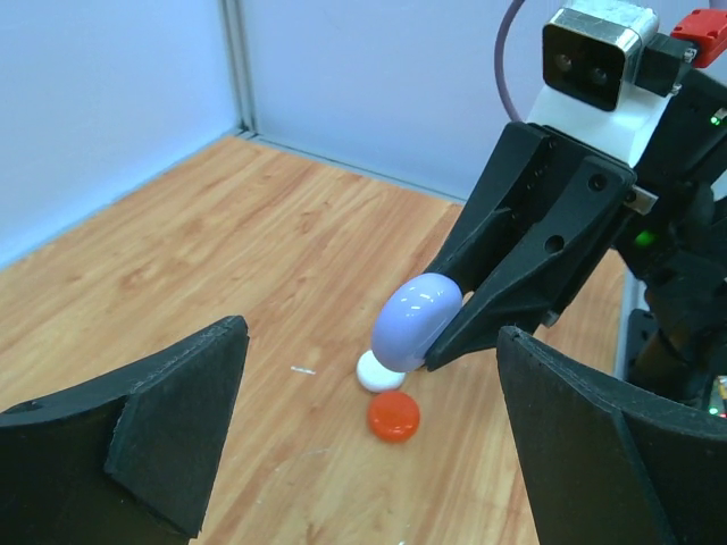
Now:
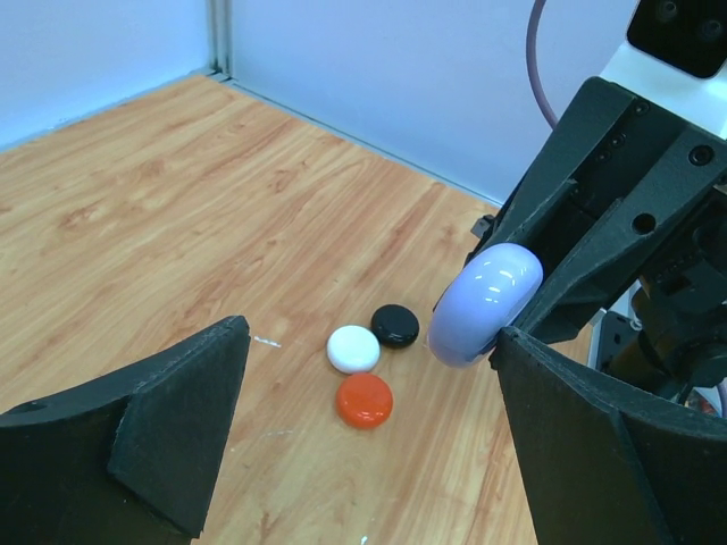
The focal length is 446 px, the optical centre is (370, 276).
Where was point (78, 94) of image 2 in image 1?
[128, 170]
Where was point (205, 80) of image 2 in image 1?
[234, 139]
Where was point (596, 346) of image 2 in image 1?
[624, 345]
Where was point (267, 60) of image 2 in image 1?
[287, 113]
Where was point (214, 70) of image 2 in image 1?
[241, 130]
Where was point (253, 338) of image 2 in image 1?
[290, 368]
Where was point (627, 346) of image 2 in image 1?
[650, 342]
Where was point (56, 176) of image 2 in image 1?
[115, 244]
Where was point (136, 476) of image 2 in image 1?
on the gripper
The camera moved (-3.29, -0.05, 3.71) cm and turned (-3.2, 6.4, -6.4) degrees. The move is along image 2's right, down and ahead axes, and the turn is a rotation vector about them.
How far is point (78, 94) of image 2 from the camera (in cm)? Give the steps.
Same point in image 1: (128, 170)
Lens distortion: small
With the camera's turn undone = (128, 170) rotated by (3.2, -6.4, 6.4) degrees = (71, 103)
Parallax in y = 103 - 94 = 9 px, too small to triangulate
Depth by eye ≈ 60.6 cm
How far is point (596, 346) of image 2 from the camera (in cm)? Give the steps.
Same point in image 1: (624, 345)
Lens distortion: small
With the camera's turn undone = (624, 345) rotated by (3.2, -6.4, 6.4) degrees = (553, 340)
Parallax in x = 553 - 596 = -43 px
Pixels from centre = 553 - 370 = 183 px
Depth = (focal length · move right - pixels from centre · move ahead) / parallax = (446 · (-3.29) - 183 · 3.71) / (-43) = (-1467.34 - 678.93) / (-43) = -2146.27 / (-43) = 49.9 cm
